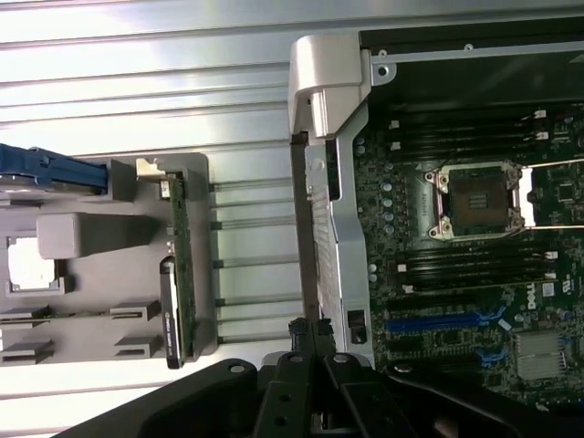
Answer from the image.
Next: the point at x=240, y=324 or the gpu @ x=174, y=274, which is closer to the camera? gpu @ x=174, y=274
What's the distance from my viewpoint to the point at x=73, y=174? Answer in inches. 10.7
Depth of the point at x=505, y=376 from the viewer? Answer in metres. 0.360
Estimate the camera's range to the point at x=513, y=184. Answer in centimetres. 35.2
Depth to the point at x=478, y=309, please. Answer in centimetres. 35.7
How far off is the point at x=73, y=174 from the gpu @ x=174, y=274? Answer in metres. 0.108
